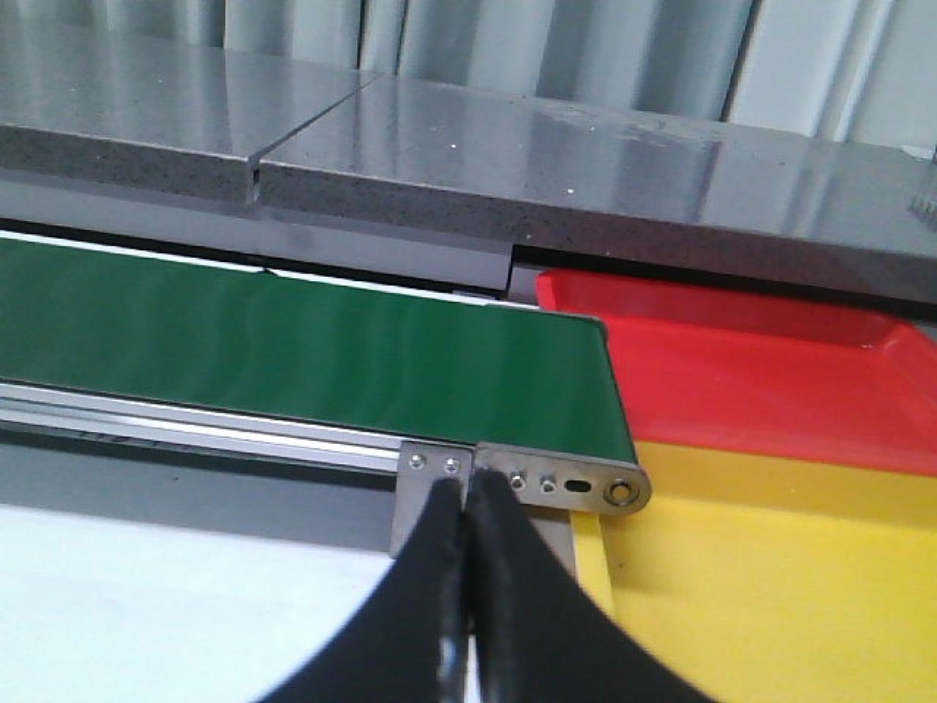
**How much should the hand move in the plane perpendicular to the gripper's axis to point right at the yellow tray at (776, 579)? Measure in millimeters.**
right by 153 and down by 172

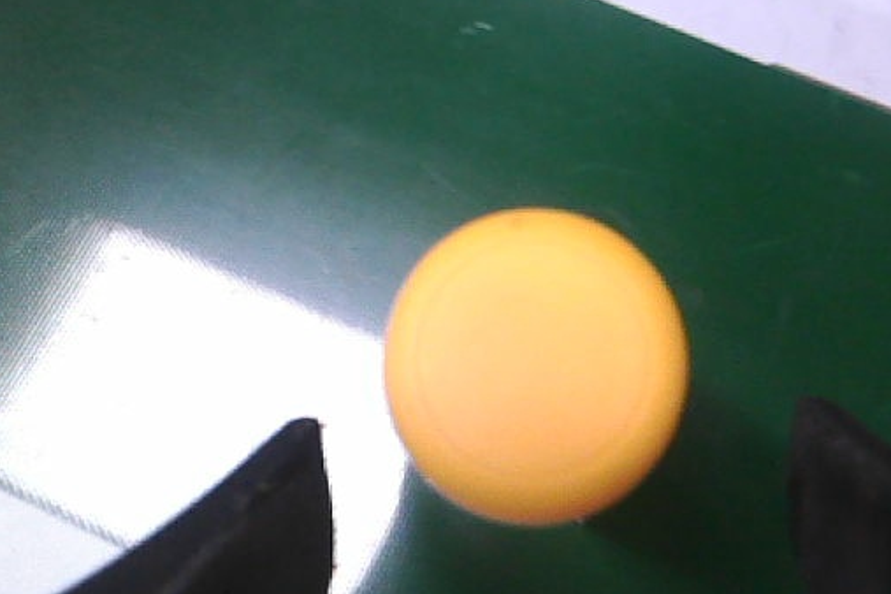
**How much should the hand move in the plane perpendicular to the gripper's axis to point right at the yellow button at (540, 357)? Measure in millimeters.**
left by 4 and up by 19

